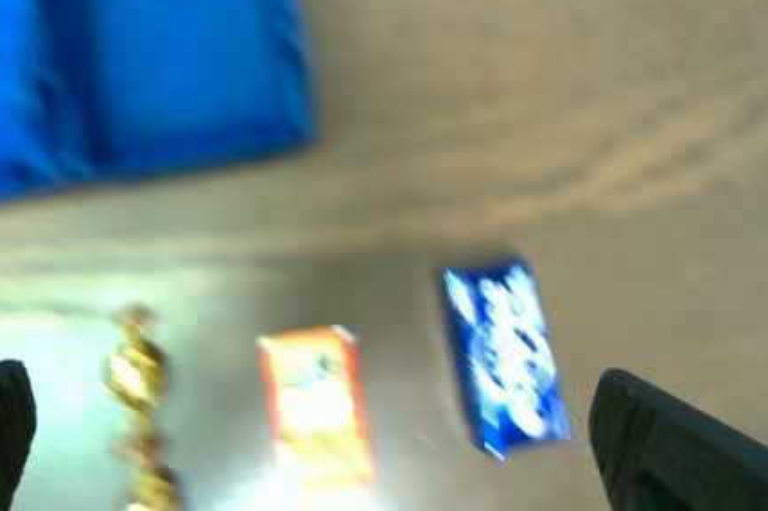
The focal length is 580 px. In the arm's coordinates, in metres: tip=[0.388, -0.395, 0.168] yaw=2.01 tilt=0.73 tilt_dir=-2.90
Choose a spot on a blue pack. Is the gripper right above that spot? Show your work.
Blue pack: at (506, 354)
Where the gripper would land: (255, 361)
Error right in the picture ≈ 0.105 m
Error up in the picture ≈ 0.006 m
Picture right, in the arm's axes = (cos(yaw), sin(yaw)) = (cos(2.01), sin(2.01)) = (-0.425, 0.905)
Picture up, in the arm's axes = (-sin(yaw), cos(yaw)) = (-0.905, -0.425)
Move = error right · picture right + error up · picture up = 0.105 · (-0.425, 0.905) + 0.006 · (-0.905, -0.425) = (-0.050, 0.092) m
Goal = tip + move = (0.388, -0.395) + (-0.050, 0.092) = (0.338, -0.303) m
Length of the move = √((-0.050)² + 0.092²) = 0.105 m
Lined up (within 0.02 m)? 0.105 ≥ 0.02, so no
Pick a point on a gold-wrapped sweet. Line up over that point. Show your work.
Gold-wrapped sweet: at (135, 382)
Where the gripper would land: (255, 361)
Error right in the picture ≈ -0.051 m
Error up in the picture ≈ -0.010 m
Picture right, in the arm's axes = (cos(yaw), sin(yaw)) = (cos(2.01), sin(2.01)) = (-0.425, 0.905)
Picture up, in the arm's axes = (-sin(yaw), cos(yaw)) = (-0.905, -0.425)
Move = error right · picture right + error up · picture up = -0.051 · (-0.425, 0.905) + (-0.010) · (-0.905, -0.425) = (0.031, -0.042) m
Goal = tip + move = (0.388, -0.395) + (0.031, -0.042) = (0.419, -0.437) m
Length of the move = √(0.031² + (-0.042)²) = 0.052 m
Already lined up (within 0.02 m)? 0.052 ≥ 0.02, so no
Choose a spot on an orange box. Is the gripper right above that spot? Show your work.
Orange box: at (316, 393)
Where the gripper would land: (255, 361)
Error right in the picture ≈ 0.025 m
Error up in the picture ≈ -0.012 m
Picture right, in the arm's axes = (cos(yaw), sin(yaw)) = (cos(2.01), sin(2.01)) = (-0.425, 0.905)
Picture up, in the arm's axes = (-sin(yaw), cos(yaw)) = (-0.905, -0.425)
Move = error right · picture right + error up · picture up = 0.025 · (-0.425, 0.905) + (-0.012) · (-0.905, -0.425) = (0.000, 0.028) m
Goal = tip + move = (0.388, -0.395) + (0.000, 0.028) = (0.388, -0.367) m
Length of the move = √(0.000² + 0.028²) = 0.028 m
Lined up (within 0.02 m)? 0.028 ≥ 0.02, so no
